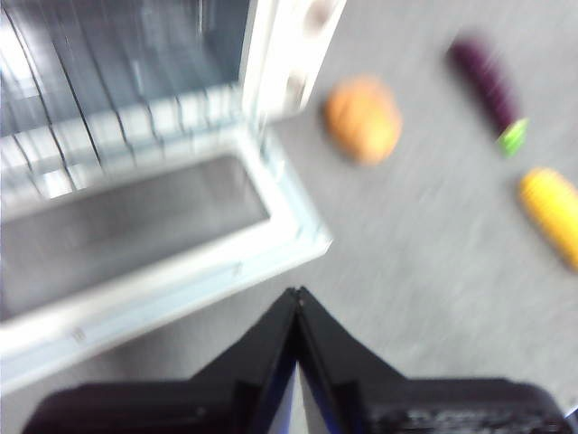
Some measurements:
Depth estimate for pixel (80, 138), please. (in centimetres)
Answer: 33.8
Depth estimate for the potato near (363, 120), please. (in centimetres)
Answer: 42.0
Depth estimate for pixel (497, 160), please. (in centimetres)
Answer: 50.8
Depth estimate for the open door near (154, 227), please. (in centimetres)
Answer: 37.9
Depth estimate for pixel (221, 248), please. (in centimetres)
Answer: 33.8
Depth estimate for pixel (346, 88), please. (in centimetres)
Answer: 43.3
